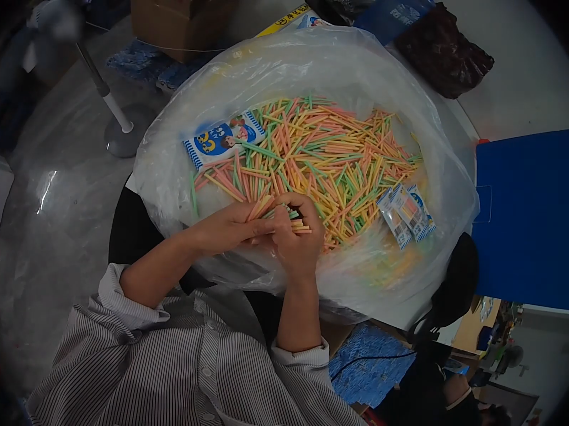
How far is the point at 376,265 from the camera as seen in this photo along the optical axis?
0.348 m

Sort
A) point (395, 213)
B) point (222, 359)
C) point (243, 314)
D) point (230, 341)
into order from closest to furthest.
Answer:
point (222, 359) → point (230, 341) → point (395, 213) → point (243, 314)

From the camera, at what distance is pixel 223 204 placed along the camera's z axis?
28.1 centimetres

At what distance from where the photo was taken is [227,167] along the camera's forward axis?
0.284 meters

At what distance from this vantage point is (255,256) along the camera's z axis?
0.287 m

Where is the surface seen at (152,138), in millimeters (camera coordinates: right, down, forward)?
(-138, -80, 189)

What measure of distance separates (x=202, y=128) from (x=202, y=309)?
0.286 metres

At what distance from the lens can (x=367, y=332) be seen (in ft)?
1.569

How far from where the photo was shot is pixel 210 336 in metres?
0.252

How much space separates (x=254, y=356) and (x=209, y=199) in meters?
0.234

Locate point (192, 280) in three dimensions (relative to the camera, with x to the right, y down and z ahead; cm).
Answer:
(-19.5, 14.2, 41.8)

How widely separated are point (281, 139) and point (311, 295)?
0.218 m

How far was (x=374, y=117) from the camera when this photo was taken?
386mm

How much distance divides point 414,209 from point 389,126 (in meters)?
0.185

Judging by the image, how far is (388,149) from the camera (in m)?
0.383

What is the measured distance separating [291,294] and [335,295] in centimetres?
8.7

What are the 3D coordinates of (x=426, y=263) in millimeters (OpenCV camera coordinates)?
(299, 103, 379)

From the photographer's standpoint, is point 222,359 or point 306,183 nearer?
point 222,359

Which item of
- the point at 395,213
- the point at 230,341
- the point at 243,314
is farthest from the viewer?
the point at 243,314

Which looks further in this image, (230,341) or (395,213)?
(395,213)

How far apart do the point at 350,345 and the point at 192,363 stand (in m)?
0.408

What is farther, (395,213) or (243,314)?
(243,314)

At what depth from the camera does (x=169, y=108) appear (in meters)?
0.180
